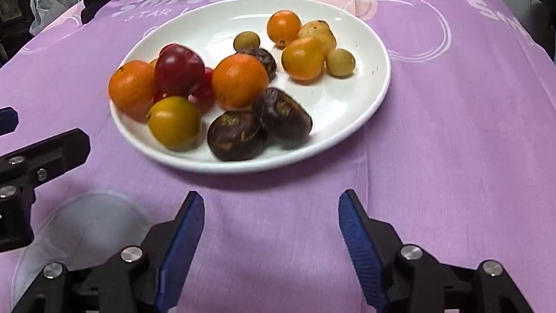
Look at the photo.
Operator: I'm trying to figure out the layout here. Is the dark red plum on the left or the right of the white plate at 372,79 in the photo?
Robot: left
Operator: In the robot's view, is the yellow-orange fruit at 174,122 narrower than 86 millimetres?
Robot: Yes
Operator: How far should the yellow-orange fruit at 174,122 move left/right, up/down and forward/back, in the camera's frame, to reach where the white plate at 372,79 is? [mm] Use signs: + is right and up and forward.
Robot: [+154, +37, +46]
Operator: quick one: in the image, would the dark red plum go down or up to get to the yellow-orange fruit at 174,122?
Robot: down
